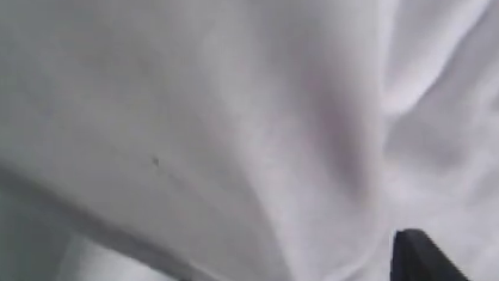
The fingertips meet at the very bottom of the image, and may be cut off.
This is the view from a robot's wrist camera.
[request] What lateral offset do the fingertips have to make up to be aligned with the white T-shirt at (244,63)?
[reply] Should be 2.0 cm to the left.
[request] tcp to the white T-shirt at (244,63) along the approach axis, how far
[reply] About 3.8 cm.
